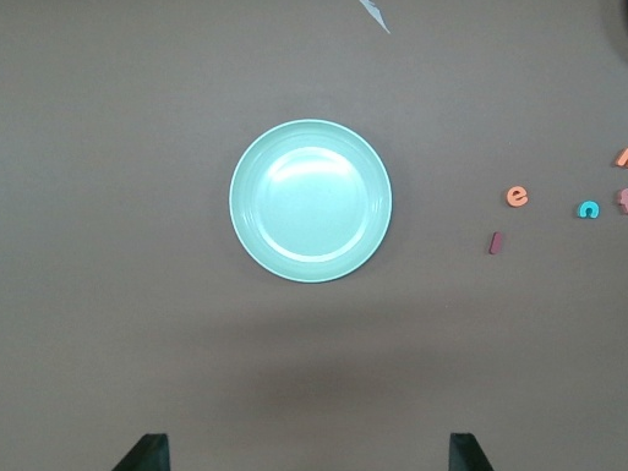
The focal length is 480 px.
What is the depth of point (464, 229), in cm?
61.1
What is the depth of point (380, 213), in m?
0.589
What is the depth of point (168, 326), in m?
0.621
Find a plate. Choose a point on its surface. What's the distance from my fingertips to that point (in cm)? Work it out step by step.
Where the fingertips would meet: at (310, 444), depth ≈ 16.4 cm
Plate: at (310, 186), depth ≈ 59.4 cm
Forward = object depth - fingertip depth = 59.4 - 16.4 = 43.0 cm
Right of the fingertips ≈ -2.7 cm
Down from the fingertips ≈ -16.0 cm
Straight-line distance = √(forward² + right² + down²) = √(43.0² + (-2.7)² + (-16.0)²) = 46.0 cm
